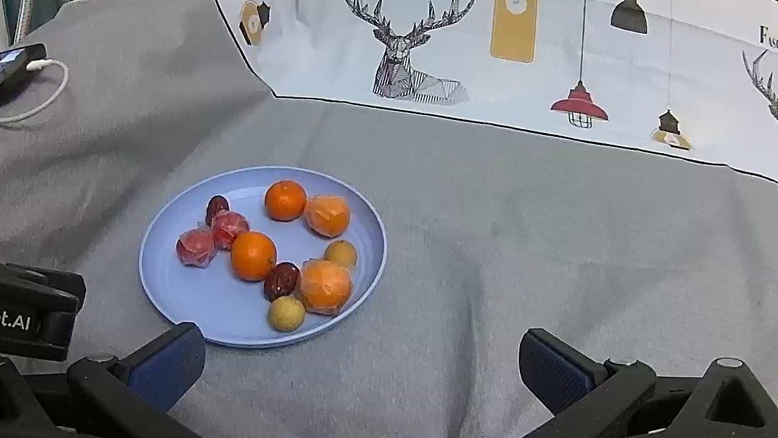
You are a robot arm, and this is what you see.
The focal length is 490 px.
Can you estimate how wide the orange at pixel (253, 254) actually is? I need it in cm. Around 3.5 cm, I'd say.
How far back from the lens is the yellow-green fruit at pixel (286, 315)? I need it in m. Around 0.329 m.
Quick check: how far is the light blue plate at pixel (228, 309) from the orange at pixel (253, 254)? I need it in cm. roughly 4.7 cm
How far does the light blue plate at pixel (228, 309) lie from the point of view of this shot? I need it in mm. 350 mm from the camera.
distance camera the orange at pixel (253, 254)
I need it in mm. I'd say 358 mm.
